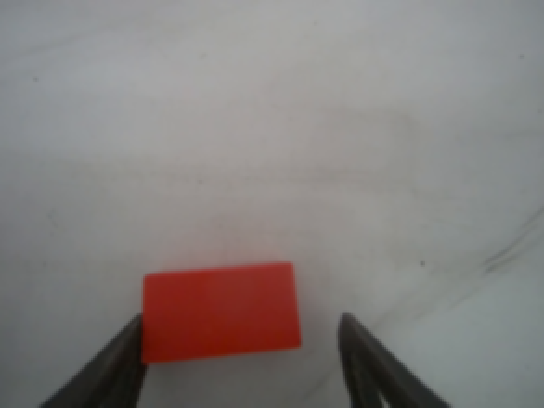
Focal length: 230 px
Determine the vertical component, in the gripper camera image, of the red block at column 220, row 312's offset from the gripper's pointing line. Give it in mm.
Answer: up: 13 mm
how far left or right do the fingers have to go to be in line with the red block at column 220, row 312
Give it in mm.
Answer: left: 8 mm
